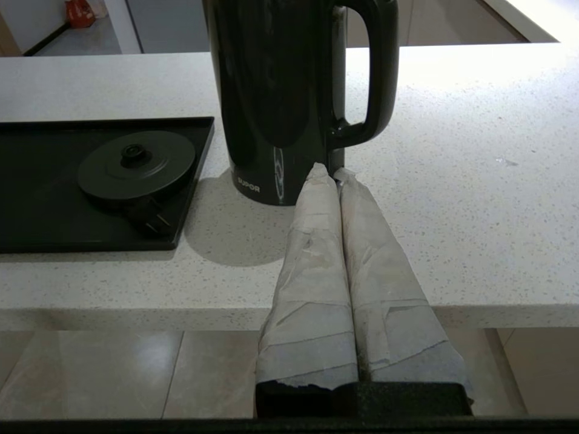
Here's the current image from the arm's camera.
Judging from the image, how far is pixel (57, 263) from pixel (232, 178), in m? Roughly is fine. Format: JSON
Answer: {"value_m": 0.20}
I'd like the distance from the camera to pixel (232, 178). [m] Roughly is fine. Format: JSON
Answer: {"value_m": 0.45}
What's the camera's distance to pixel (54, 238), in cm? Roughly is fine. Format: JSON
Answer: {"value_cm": 42}
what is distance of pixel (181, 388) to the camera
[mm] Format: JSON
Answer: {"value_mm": 1164}
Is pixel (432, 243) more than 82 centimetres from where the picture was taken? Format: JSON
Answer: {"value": false}
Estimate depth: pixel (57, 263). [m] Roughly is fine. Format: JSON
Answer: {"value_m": 0.39}
